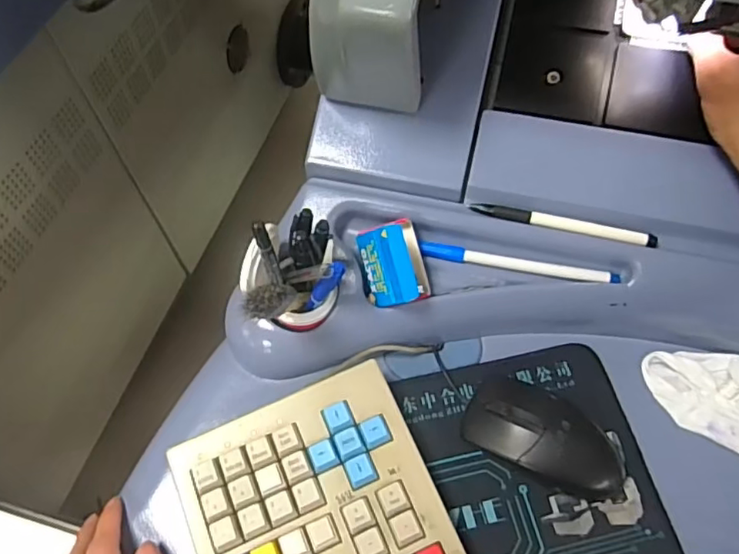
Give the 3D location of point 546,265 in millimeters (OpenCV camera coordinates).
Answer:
(131, -8, 431)

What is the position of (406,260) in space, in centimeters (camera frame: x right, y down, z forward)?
(2.5, -1.1, 40.0)

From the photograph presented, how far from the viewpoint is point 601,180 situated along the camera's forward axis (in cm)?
44.2

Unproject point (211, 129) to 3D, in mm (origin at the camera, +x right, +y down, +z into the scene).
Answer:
(-317, -296, 1161)

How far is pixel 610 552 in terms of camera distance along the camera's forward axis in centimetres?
38.0

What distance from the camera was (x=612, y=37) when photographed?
434 mm

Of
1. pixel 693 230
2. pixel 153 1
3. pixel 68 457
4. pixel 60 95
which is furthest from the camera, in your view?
pixel 68 457

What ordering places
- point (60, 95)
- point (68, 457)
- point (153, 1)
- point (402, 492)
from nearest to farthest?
1. point (402, 492)
2. point (60, 95)
3. point (153, 1)
4. point (68, 457)

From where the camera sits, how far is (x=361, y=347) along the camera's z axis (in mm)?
432

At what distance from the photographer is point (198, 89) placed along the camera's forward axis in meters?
1.084

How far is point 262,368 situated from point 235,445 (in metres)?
0.072

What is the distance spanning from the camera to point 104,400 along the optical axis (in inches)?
40.79

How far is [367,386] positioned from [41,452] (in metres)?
0.748

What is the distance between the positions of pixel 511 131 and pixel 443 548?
0.304m

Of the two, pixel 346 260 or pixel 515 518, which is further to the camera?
pixel 346 260

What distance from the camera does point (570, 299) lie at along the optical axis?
433mm

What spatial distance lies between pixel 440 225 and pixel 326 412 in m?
0.164

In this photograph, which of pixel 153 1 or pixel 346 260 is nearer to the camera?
pixel 346 260

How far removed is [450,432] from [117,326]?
78.4cm

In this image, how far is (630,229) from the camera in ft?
1.383

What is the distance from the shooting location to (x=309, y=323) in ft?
1.398

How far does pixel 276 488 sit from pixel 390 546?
0.081m

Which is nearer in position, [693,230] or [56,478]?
[693,230]
